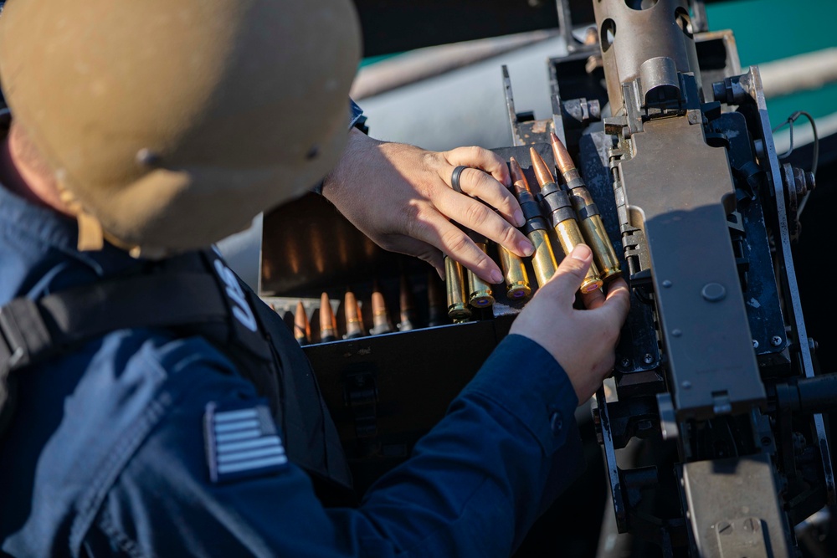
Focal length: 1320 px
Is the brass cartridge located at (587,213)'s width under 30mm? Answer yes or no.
yes
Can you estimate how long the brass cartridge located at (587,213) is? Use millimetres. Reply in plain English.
The longest side of the brass cartridge located at (587,213) is approximately 132mm.
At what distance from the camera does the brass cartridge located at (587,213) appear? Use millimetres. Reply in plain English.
Seen from the camera, the brass cartridge located at (587,213) lies at a depth of 1112mm.
